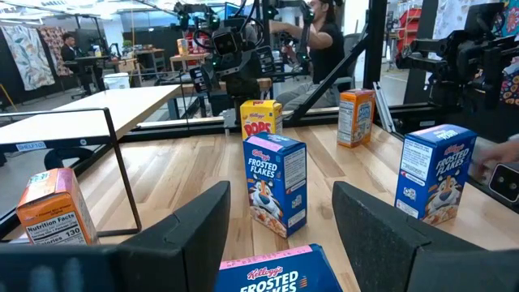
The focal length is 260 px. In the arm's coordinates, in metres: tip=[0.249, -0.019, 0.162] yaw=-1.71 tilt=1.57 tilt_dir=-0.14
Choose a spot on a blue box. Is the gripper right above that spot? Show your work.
Blue box: pixel (293, 270)
Spot straight below the gripper: below the picture
Gap right in the picture ~ 0.002 m
Gap up in the picture ~ 0.010 m
Picture right, in the arm's axes = (cos(yaw), sin(yaw)) = (cos(-1.71), sin(-1.71)) = (-0.139, -0.990)
Picture up, in the arm's axes = (-sin(yaw), cos(yaw)) = (0.990, -0.139)
Move = gap right * picture right + gap up * picture up = 0.002 * (-0.139, -0.990) + 0.010 * (0.990, -0.139) = (0.010, -0.003) m
Goal = tip + move = (0.249, -0.019) + (0.010, -0.003) = (0.259, -0.022) m
Length of the move = sqrt(0.010**2 + (-0.003)**2) = 0.010 m
Lined up (within 0.02 m)? 0.010 < 0.02, so yes
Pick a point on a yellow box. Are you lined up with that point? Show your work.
Yellow box: pixel (260, 112)
Spot straight below the gripper: below the picture
Gap right in the picture ~ -0.017 m
Gap up in the picture ~ 0.363 m
Picture right, in the arm's axes = (cos(yaw), sin(yaw)) = (cos(-1.71), sin(-1.71)) = (-0.139, -0.990)
Picture up, in the arm's axes = (-sin(yaw), cos(yaw)) = (0.990, -0.139)
Move = gap right * picture right + gap up * picture up = -0.017 * (-0.139, -0.990) + 0.363 * (0.990, -0.139) = (0.362, -0.034) m
Goal = tip + move = (0.249, -0.019) + (0.362, -0.034) = (0.611, -0.053) m
Length of the move = sqrt(0.362**2 + (-0.034)**2) = 0.364 m
Lined up (within 0.02 m)? 0.364 >= 0.02, so no
